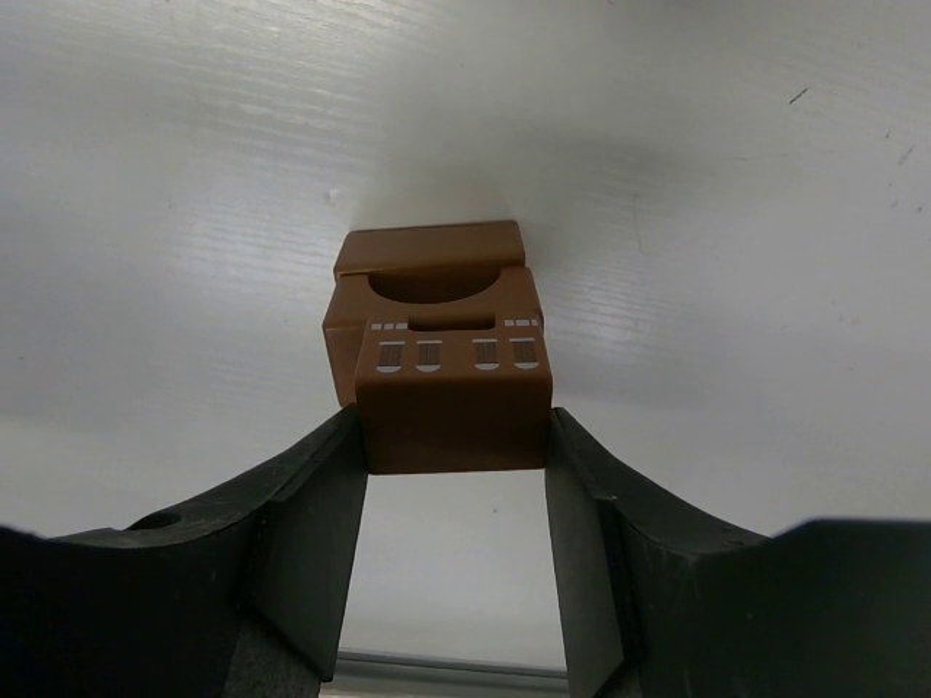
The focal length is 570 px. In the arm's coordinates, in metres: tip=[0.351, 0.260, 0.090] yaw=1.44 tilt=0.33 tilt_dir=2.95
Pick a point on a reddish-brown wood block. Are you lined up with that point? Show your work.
Reddish-brown wood block: at (453, 409)
Spot straight below the gripper: (456, 418)
Gap right in the image ≈ -0.001 m
Gap up in the image ≈ 0.012 m
Image right, in the arm's axes = (cos(yaw), sin(yaw)) = (cos(1.44), sin(1.44)) = (0.130, 0.991)
Image up, in the arm's axes = (-sin(yaw), cos(yaw)) = (-0.991, 0.130)
Move = gap right × image right + gap up × image up = -0.001 × (0.130, 0.991) + 0.012 × (-0.991, 0.130) = (-0.012, 0.001) m
Target = tip + move = (0.351, 0.260) + (-0.012, 0.001) = (0.339, 0.261) m
Distance to move = √((-0.012)² + 0.001²) = 0.012 m
Lined up (within 0.02 m)? 0.012 < 0.02, so yes
